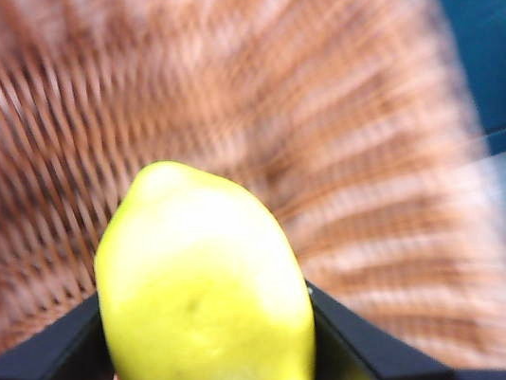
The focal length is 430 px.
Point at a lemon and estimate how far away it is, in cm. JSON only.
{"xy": [207, 304], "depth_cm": 9.1}
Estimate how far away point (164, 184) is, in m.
0.104
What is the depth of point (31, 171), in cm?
16.7
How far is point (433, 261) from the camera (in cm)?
15.1
